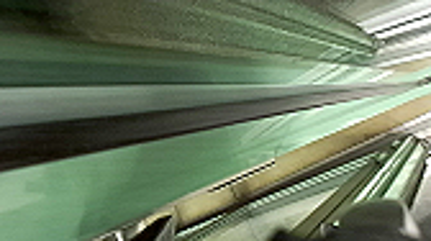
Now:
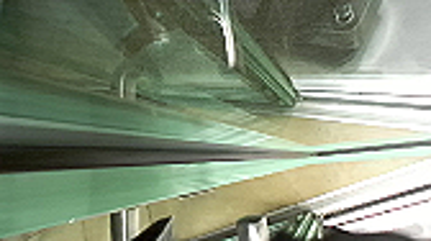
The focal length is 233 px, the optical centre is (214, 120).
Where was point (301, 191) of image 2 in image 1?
[394, 116]
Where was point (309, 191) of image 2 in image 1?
[405, 114]
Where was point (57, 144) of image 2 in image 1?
on the gripper
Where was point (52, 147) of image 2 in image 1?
on the gripper
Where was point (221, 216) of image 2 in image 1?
[297, 161]
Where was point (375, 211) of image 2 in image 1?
out of view
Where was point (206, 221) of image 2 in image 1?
[282, 168]
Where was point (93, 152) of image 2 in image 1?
on the gripper
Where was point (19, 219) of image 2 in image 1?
on the gripper
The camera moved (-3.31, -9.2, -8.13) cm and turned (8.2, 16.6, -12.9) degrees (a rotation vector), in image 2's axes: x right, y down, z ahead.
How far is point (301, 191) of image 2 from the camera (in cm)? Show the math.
Match in image 1: (394, 116)
Lens distortion: small
Corrected for the turn = (394, 116) rotated by (-8.2, -16.6, 12.9) degrees = (300, 176)
Parallax in y = 176 - 191 = -15 px
Pixels from centre = 176 - 120 = 56 px
Depth = (focal length * move down - pixels from centre * move ahead) / parallax = (233 * (-9.2) - 56 * (-8.13)) / (-15) = (-2143.6 - (-455.28)) / (-15) = -1688.32 / (-15) = 112.6 cm
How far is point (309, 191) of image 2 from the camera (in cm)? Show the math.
Match in image 1: (405, 114)
Lens distortion: small
Corrected for the turn = (405, 114) rotated by (-8.2, -16.6, 12.9) degrees = (308, 176)
Parallax in y = 176 - 191 = -15 px
Pixels from centre = 176 - 120 = 56 px
Depth = (focal length * move down - pixels from centre * move ahead) / parallax = (233 * (-9.2) - 56 * (-8.13)) / (-15) = (-2143.6 - (-455.28)) / (-15) = -1688.32 / (-15) = 112.6 cm
